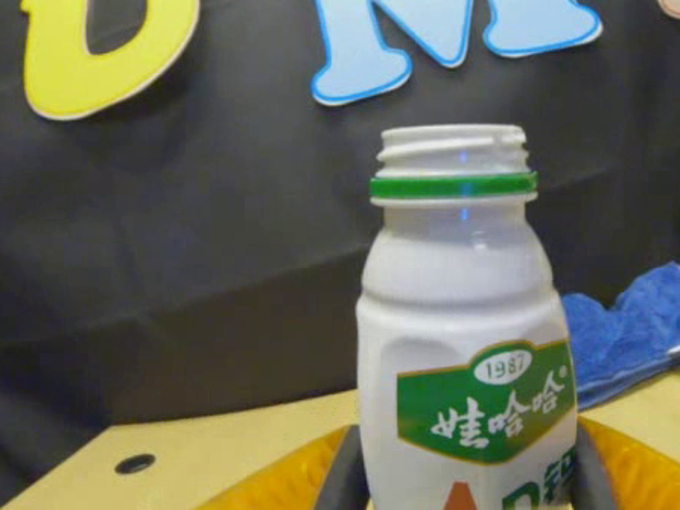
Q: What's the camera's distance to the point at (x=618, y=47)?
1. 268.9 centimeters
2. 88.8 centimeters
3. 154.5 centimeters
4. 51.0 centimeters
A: 4. 51.0 centimeters
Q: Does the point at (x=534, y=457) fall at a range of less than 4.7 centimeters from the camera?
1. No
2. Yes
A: 1. No
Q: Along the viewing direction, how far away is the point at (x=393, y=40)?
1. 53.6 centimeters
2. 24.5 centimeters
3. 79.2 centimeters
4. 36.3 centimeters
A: 1. 53.6 centimeters
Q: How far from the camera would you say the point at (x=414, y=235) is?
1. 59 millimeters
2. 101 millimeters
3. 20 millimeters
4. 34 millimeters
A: 2. 101 millimeters
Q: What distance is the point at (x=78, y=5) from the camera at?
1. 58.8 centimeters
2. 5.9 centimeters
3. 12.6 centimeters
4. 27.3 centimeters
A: 1. 58.8 centimeters
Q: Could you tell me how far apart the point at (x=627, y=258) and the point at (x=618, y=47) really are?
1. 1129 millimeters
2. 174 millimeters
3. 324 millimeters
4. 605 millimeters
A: 3. 324 millimeters
